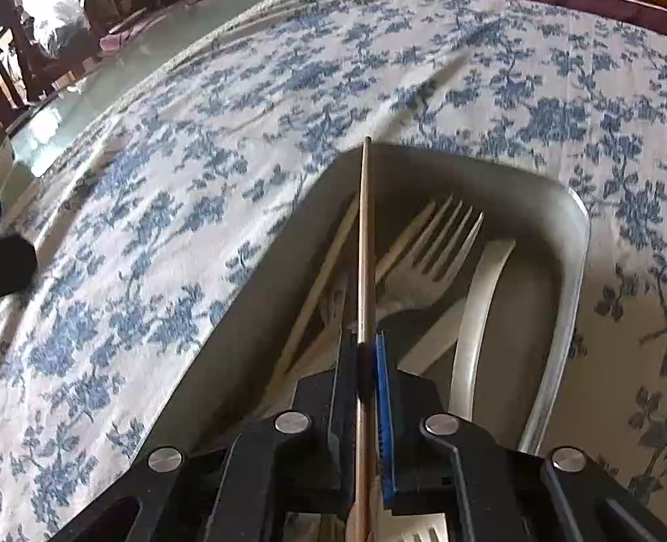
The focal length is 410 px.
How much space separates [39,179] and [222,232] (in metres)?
0.31

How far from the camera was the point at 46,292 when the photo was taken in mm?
265

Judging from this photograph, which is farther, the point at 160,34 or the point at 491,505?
the point at 160,34

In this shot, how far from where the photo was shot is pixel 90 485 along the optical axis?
171 millimetres

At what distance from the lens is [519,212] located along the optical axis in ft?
0.57

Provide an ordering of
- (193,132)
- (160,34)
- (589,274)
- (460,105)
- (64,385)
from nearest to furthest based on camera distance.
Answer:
(589,274) → (64,385) → (460,105) → (193,132) → (160,34)

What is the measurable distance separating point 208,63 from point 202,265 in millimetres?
324

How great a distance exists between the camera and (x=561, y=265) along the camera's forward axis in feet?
0.57

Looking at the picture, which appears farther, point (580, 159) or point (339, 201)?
point (580, 159)

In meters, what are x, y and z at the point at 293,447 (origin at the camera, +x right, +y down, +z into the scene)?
(-0.008, 0.036, 0.077)

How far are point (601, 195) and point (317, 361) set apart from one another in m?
0.19

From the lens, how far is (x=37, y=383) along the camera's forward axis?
21.5cm

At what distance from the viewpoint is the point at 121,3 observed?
117.6 cm

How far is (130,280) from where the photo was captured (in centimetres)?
24.9

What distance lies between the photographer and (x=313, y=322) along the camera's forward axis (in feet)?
0.62

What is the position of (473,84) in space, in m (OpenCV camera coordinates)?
(0.115, -0.154, 0.298)

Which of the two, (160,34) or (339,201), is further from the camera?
(160,34)

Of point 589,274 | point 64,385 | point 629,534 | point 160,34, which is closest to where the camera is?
point 629,534

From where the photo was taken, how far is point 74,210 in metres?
0.32

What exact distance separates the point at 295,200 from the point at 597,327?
7.47 inches

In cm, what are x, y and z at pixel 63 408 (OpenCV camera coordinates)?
(-17.0, 8.7, 20.2)

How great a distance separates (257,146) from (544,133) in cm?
21.5

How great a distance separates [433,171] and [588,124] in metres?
0.16
